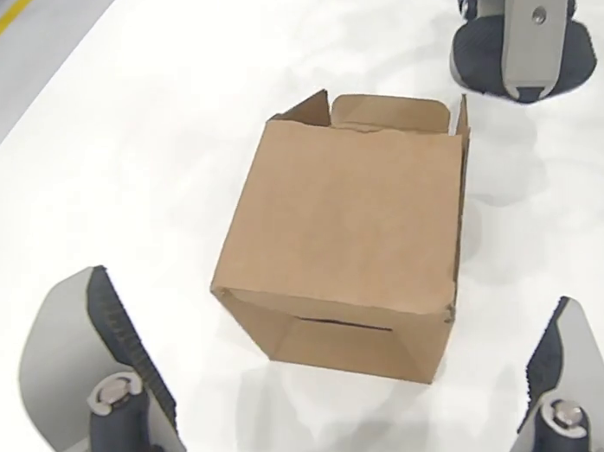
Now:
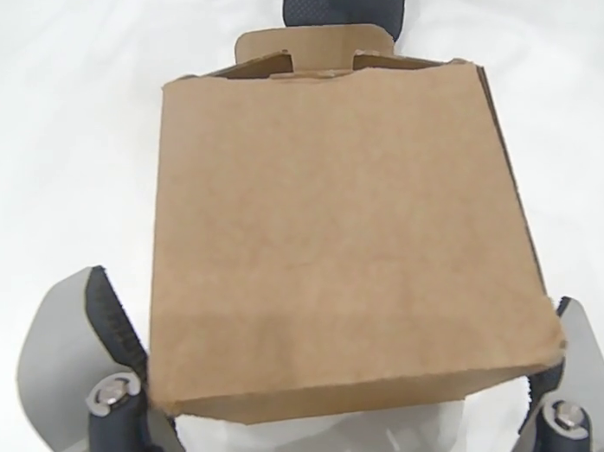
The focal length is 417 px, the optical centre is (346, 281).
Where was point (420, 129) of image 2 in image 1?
[429, 169]
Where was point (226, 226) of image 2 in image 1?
[308, 228]
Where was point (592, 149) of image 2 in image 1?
[583, 184]
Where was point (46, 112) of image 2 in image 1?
[159, 163]
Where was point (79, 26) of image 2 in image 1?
[181, 100]
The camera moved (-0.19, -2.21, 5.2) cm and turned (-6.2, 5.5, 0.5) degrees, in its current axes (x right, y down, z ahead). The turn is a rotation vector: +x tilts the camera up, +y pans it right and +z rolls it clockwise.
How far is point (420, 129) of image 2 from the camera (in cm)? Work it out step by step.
Same point in image 1: (429, 169)
Lens distortion: small
Without the rotation = (429, 169) rotated by (6.2, -5.5, -0.5) degrees = (389, 120)
Parallax in x = 389 − 420 = -31 px
Pixels from centre = 389 − 346 = 43 px
Depth = (focal length × move right − pixels from centre × move ahead) / parallax = (417 × (-0.19) − 43 × 5.2) / (-31) = (-79.23 − 223.6) / (-31) = -302.83 / (-31) = 9.8 cm
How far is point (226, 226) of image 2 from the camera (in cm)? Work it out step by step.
Same point in image 1: (308, 228)
Lens distortion: small
Without the rotation = (308, 228) rotated by (6.2, -5.5, -0.5) degrees = (265, 181)
Parallax in y = 181 − 226 = -45 px
Pixels from centre = 181 − 281 = -100 px
Depth = (focal length × move down − pixels from centre × move ahead) / parallax = (417 × (-2.21) − (-100) × 5.2) / (-45) = (-921.57 − (-520)) / (-45) = -401.57 / (-45) = 8.9 cm
